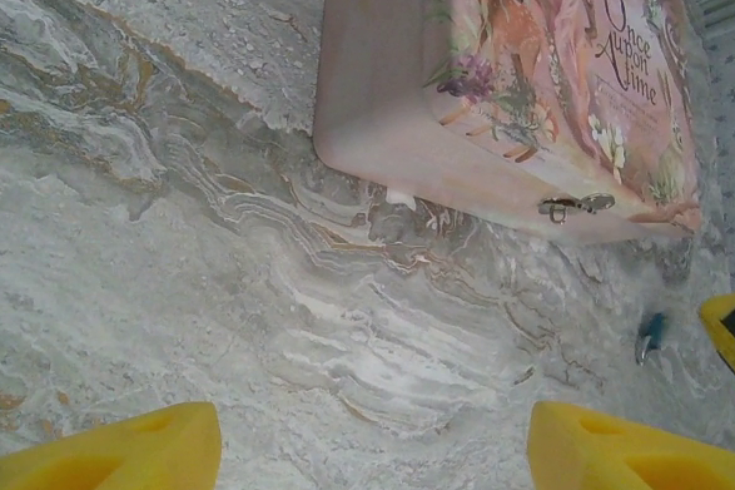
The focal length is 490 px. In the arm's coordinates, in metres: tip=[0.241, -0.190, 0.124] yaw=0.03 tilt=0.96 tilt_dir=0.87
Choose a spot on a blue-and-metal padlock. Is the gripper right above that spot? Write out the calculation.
Blue-and-metal padlock: pixel (649, 335)
Going straight down, the gripper lands at: (158, 386)
Gap right in the image ≈ 0.432 m
Gap up in the image ≈ 0.019 m
Image right, in the arm's axes = (cos(yaw), sin(yaw)) = (cos(0.03), sin(0.03)) = (1.000, 0.030)
Image up, in the arm's axes = (-sin(yaw), cos(yaw)) = (-0.030, 1.000)
Move = gap right · image right + gap up · image up = 0.432 · (1.000, 0.030) + 0.019 · (-0.030, 1.000) = (0.431, 0.032) m
New position = tip + move = (0.241, -0.190) + (0.431, 0.032) = (0.672, -0.158) m
Distance to move = √(0.431² + 0.032²) = 0.432 m
Lined up (within 0.02 m)? 0.432 ≥ 0.02, so no
